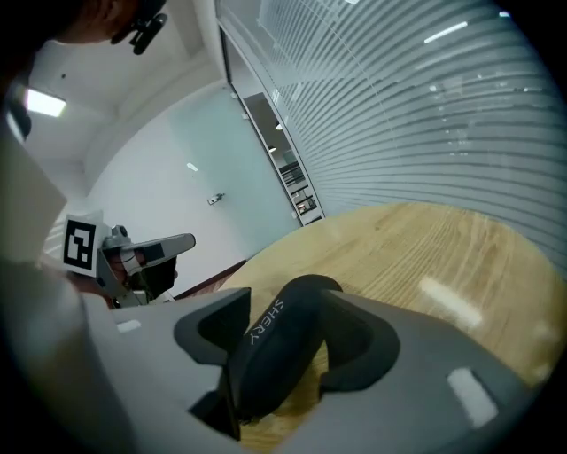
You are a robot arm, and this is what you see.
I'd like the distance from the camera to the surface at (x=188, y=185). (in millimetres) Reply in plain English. The surface at (x=188, y=185) sits 1370 millimetres from the camera.
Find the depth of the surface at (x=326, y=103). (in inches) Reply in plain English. From the viewpoint of this photo, the surface at (x=326, y=103) is 13.8 inches away.
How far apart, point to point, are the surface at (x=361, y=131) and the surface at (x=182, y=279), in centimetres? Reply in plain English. As the crow flies, the surface at (x=361, y=131) to the surface at (x=182, y=279) is 252.0 centimetres.
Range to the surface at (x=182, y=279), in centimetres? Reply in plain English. Relative to the camera, the surface at (x=182, y=279) sits at a depth of 167.6 centimetres.
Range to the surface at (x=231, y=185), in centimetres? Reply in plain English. The estimated depth of the surface at (x=231, y=185) from the camera is 147.5 centimetres.
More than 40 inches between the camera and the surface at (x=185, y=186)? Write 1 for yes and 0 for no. 1
